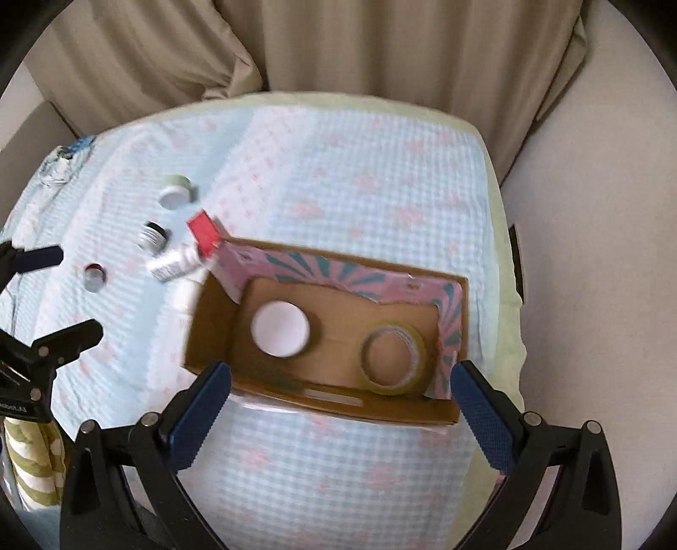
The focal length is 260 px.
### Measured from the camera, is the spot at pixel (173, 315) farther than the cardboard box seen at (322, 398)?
yes

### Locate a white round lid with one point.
(280, 328)

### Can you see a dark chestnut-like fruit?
no

